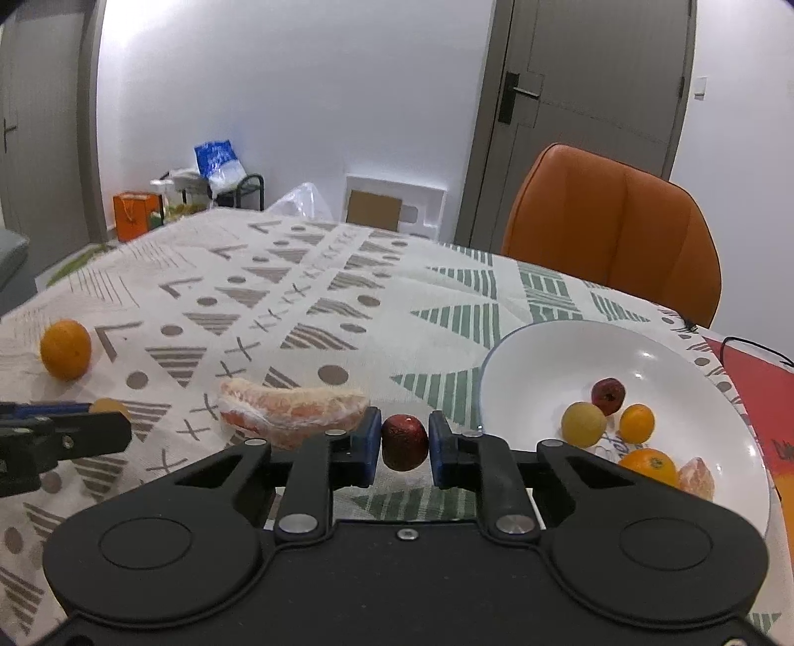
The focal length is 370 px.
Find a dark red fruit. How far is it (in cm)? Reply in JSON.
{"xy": [403, 436], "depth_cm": 11.9}
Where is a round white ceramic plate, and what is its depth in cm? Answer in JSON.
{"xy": [541, 368], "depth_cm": 22.6}
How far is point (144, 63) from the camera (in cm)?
142.1
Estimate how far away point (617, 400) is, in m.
0.208
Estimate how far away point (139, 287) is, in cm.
28.2
